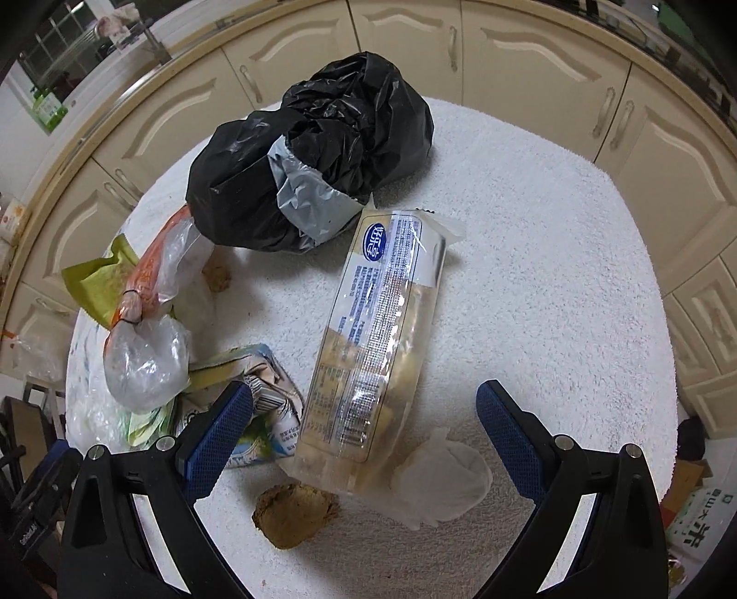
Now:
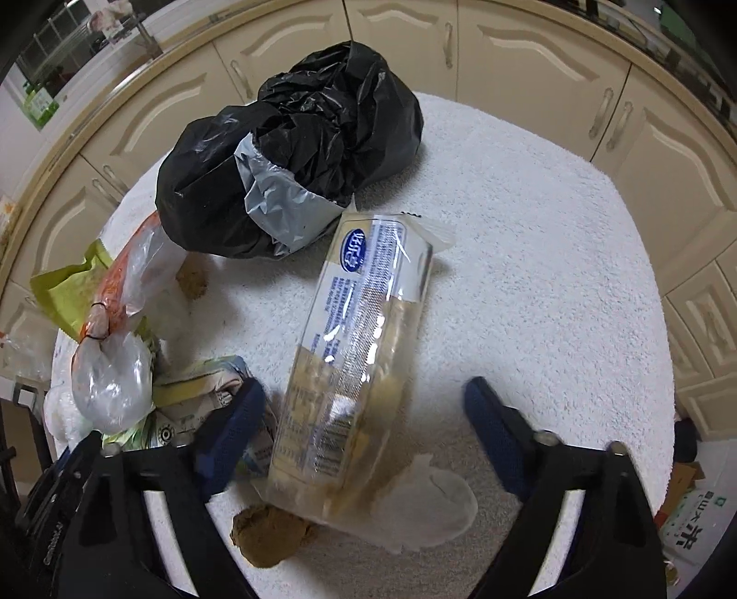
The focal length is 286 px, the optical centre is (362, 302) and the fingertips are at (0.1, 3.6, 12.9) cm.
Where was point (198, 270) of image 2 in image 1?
[222, 265]
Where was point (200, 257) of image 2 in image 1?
[225, 252]
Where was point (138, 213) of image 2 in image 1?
[157, 212]
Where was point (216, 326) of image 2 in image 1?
[241, 317]
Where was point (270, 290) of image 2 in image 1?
[293, 282]
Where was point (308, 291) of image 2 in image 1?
[330, 282]
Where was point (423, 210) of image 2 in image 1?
[434, 207]
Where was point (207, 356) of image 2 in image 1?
[232, 345]
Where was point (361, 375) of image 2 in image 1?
[384, 353]
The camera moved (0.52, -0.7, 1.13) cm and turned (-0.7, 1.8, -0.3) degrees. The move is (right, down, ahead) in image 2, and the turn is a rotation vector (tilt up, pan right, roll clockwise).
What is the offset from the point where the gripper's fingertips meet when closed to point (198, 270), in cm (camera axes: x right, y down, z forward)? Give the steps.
In image 1: (222, 265)
Lens distortion: too large to triangulate
Estimated depth ≈ 15.5 cm
Right of the camera ≈ -10.1 cm
Down from the camera ≈ -2.0 cm
From the fingertips = (right, down, depth) − fingertips = (-10.1, -2.0, 15.5) − (0.1, 3.6, 12.9) = (-10.2, -5.6, 2.6) cm
If I closed now, would that point be between the fingertips? no
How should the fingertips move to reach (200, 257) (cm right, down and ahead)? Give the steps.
In image 1: (225, 252)
Lens distortion: too large to triangulate
Estimated depth ≈ 16.1 cm
Right of the camera ≈ -10.4 cm
Down from the camera ≈ -2.9 cm
From the fingertips = (right, down, depth) − fingertips = (-10.4, -2.9, 16.1) − (0.1, 3.6, 12.9) = (-10.5, -6.5, 3.2) cm
If I closed now, would that point be between the fingertips? no
